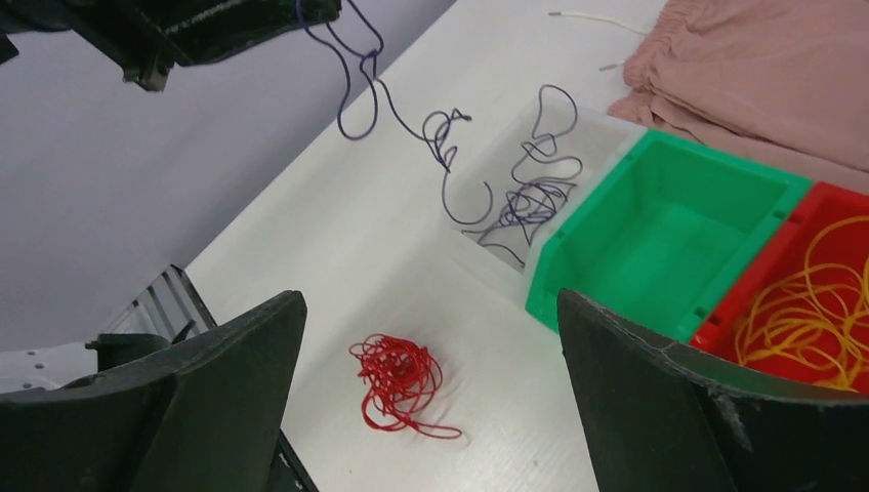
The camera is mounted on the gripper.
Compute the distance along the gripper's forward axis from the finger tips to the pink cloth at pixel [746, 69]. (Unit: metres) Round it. 0.30 m
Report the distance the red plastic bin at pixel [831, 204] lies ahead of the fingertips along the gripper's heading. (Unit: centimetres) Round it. 12 cm
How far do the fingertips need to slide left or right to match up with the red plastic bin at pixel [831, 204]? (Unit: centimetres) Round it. right by 26 cm
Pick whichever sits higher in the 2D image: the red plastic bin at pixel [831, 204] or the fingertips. the red plastic bin at pixel [831, 204]
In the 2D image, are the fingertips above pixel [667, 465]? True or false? true
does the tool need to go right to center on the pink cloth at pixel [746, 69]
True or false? true
